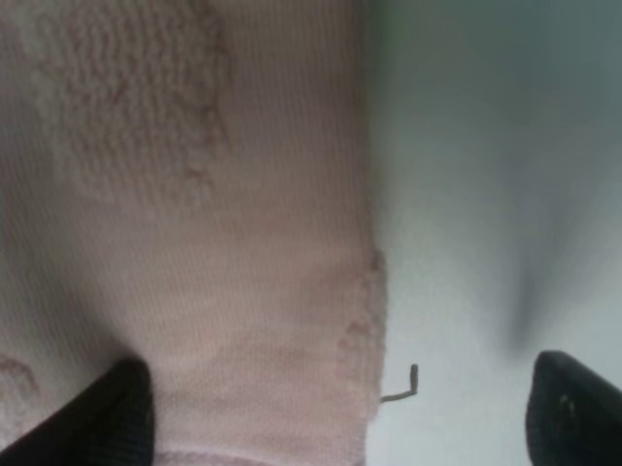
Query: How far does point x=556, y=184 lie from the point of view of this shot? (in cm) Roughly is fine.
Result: 10
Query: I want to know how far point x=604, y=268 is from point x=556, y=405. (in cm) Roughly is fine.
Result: 3
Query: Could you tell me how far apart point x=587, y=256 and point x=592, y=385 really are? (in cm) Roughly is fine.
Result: 3
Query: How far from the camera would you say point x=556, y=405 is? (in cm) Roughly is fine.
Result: 10
